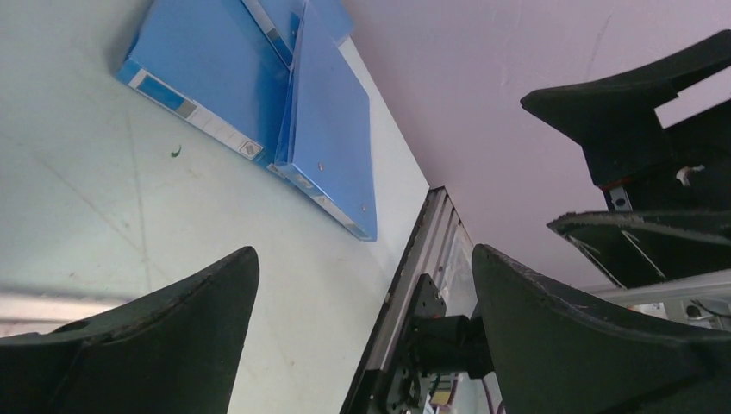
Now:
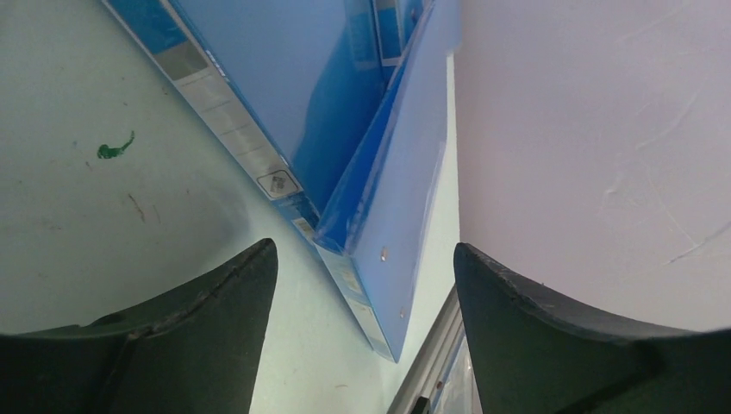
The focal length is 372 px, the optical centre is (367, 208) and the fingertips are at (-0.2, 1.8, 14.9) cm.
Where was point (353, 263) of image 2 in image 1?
[296, 168]
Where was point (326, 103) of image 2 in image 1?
[261, 103]
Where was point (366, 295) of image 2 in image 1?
[318, 189]
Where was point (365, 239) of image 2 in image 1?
[298, 155]
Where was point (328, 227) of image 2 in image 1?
[278, 156]
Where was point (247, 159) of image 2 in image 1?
[229, 142]
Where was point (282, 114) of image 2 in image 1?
[240, 115]
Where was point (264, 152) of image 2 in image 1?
[236, 136]
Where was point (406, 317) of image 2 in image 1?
[370, 211]
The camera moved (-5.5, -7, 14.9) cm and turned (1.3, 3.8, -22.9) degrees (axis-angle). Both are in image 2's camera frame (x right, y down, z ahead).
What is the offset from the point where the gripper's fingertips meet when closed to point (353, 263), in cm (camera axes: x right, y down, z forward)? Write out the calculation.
Match in image 1: (296, 168)
Lens distortion: small
Corrected for the turn = (296, 168) rotated by (-1.3, -3.8, 22.9) degrees = (291, 146)
Parallax in y = 146 - 263 = -117 px
Pixels from centre = 146 - 208 = -62 px
Depth = (focal length × move down - pixels from centre × move ahead) / parallax = (372 × (-7) - (-62) × 14.9) / (-117) = (-2604 - (-923.8)) / (-117) = -1680.2 / (-117) = 14.4 cm
Right of the camera = (x - centre x) × depth / focal length = (353 - 367) × 14.4 / 372 = -0.5 cm
Down from the camera = (y - centre y) × depth / focal length = (263 - 208) × 14.4 / 372 = 2.1 cm
From the fingertips = (right, down, depth) - fingertips = (-0.5, 2.1, 14.4) - (-0.2, 1.8, 14.9) = (-0.3, 0.3, -0.5) cm
Would closing now pinch that exact spot? yes
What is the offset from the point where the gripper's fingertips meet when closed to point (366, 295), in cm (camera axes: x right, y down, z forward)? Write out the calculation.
Match in image 1: (318, 189)
Lens distortion: small
Corrected for the turn = (318, 189) rotated by (-1.3, -3.8, 22.9) degrees = (303, 174)
Parallax in y = 174 - 295 = -121 px
Pixels from centre = 174 - 208 = -34 px
Depth = (focal length × move down - pixels from centre × move ahead) / parallax = (372 × (-7) - (-34) × 14.9) / (-121) = (-2604 - (-506.6)) / (-121) = -2097.4 / (-121) = 17.3 cm
Right of the camera = (x - centre x) × depth / focal length = (366 - 367) × 17.3 / 372 = 0.0 cm
Down from the camera = (y - centre y) × depth / focal length = (295 - 208) × 17.3 / 372 = 4.0 cm
From the fingertips = (right, down, depth) - fingertips = (0.0, 4.0, 17.3) - (-0.2, 1.8, 14.9) = (0.2, 2.2, 2.4) cm
Would closing now pinch that exact spot? no
